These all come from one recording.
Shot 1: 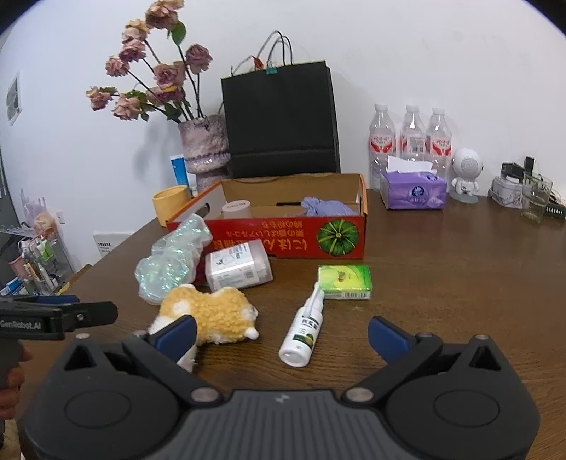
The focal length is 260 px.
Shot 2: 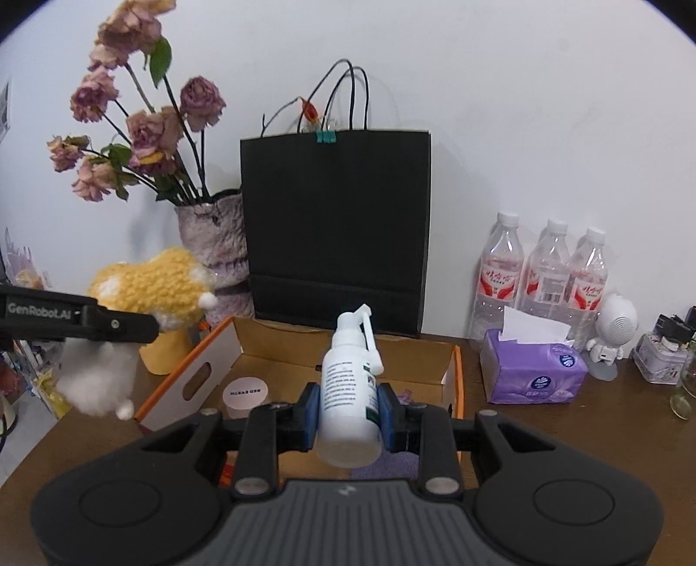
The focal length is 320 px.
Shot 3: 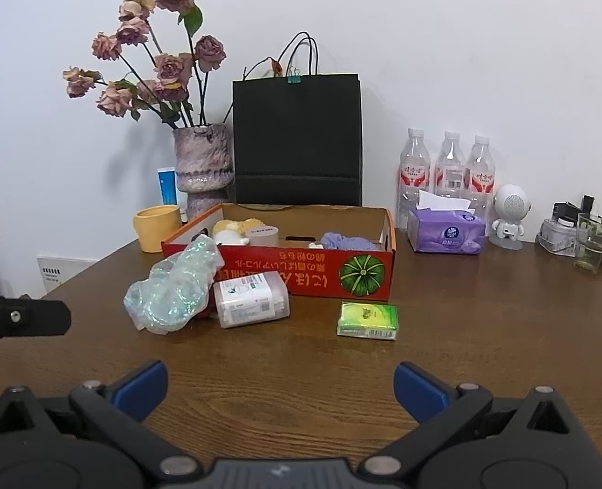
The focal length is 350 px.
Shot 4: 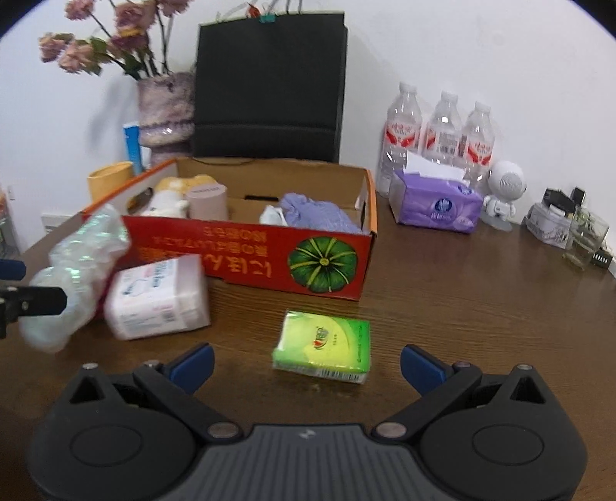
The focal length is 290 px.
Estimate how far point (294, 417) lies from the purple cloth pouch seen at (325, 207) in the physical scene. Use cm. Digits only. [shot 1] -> 43.4
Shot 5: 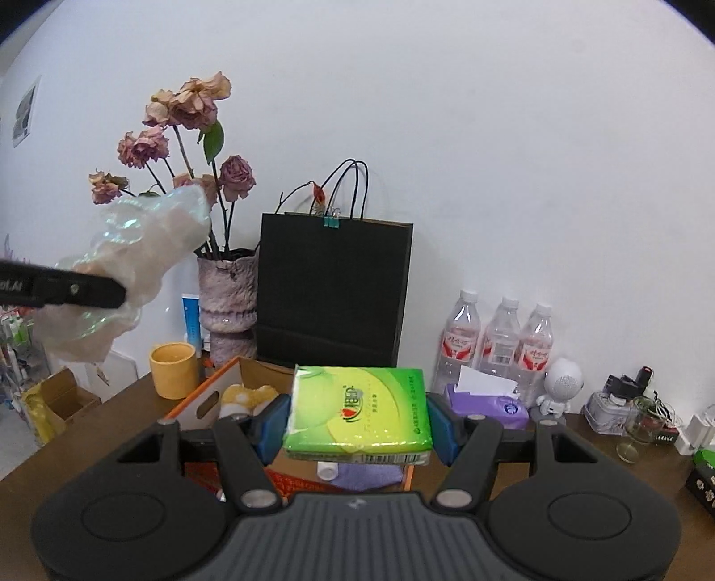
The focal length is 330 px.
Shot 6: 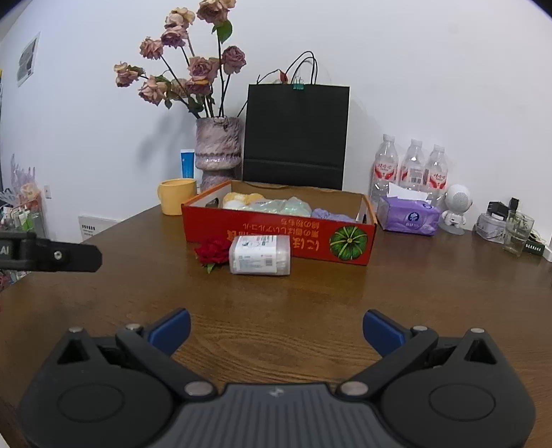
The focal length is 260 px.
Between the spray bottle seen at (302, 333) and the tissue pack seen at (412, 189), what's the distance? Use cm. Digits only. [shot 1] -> 40.3
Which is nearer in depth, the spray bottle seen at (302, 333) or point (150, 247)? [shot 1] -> spray bottle seen at (302, 333)
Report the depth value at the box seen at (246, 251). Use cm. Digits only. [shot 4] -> 24.6
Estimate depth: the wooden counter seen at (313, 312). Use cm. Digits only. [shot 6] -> 29.3
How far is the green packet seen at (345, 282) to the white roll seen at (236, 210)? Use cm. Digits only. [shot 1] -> 25.7
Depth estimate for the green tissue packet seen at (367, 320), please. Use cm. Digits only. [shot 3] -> 36.9
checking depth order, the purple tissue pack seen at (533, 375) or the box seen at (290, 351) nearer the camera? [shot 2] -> purple tissue pack
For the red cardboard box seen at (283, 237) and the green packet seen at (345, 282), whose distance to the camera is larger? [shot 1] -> red cardboard box
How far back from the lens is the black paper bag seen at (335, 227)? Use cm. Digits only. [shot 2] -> 39.1
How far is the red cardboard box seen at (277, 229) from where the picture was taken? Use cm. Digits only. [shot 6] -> 41.5
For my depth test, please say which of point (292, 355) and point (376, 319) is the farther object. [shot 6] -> point (292, 355)
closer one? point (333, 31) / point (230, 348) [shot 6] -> point (230, 348)
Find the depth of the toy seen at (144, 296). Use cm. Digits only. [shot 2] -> 17.8
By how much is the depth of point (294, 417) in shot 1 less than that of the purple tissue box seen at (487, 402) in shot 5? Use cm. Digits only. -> 45.6
